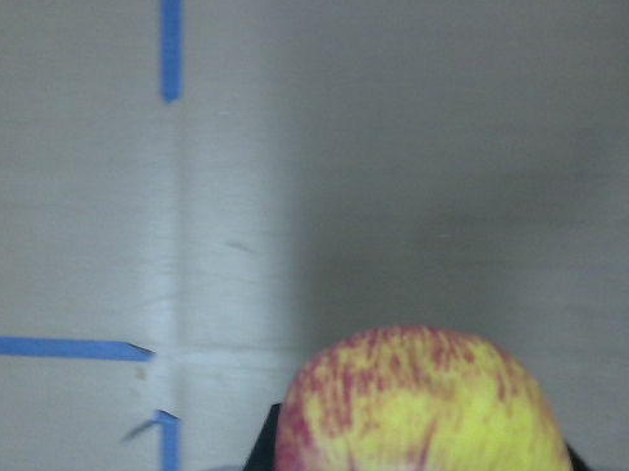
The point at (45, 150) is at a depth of 11.5 in.
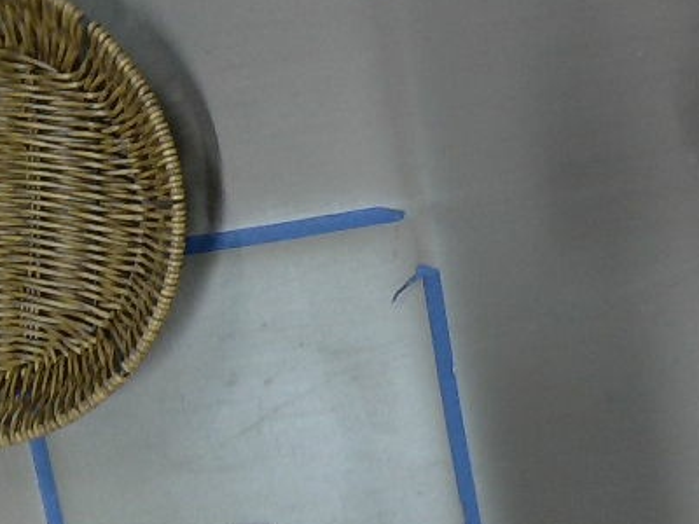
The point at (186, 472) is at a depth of 18.5 in.
